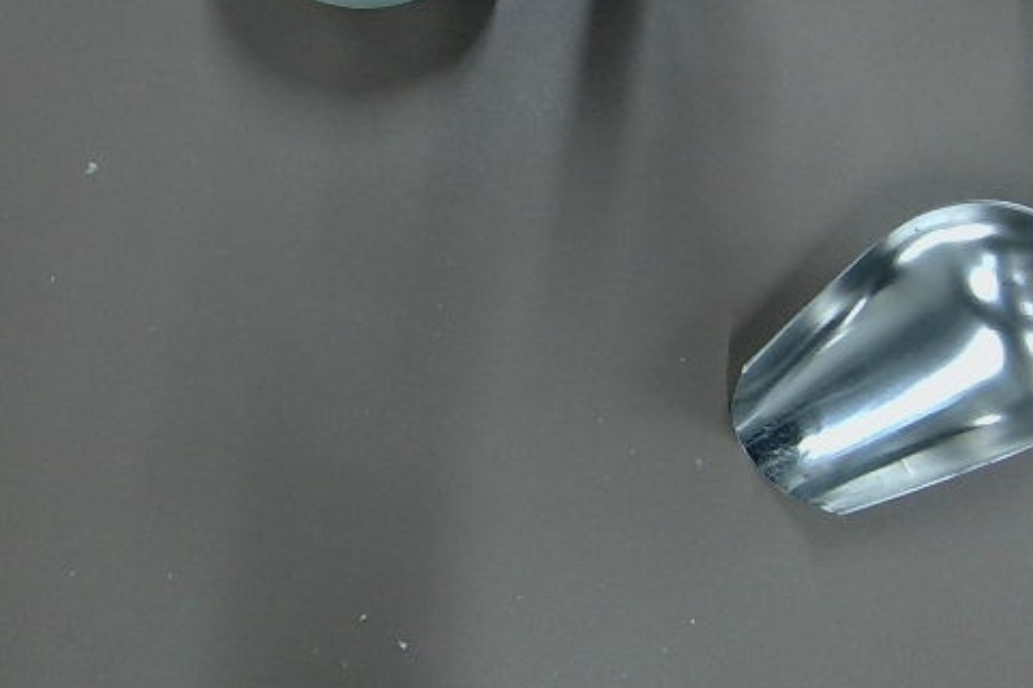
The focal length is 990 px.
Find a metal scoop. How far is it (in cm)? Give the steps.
Position in the image: (967, 337)
Edges: (895, 230), (984, 464)
Size in the image = sqrt((984 - 895)**2 + (464 - 230)**2) = 250 px
Real size ~ 9.6 cm
Distance = focal length * real size / size in the image = 990 * 9.6 / 250 = 38.0 cm
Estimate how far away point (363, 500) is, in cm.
41.6
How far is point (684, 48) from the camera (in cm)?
45.3
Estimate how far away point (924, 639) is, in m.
0.398
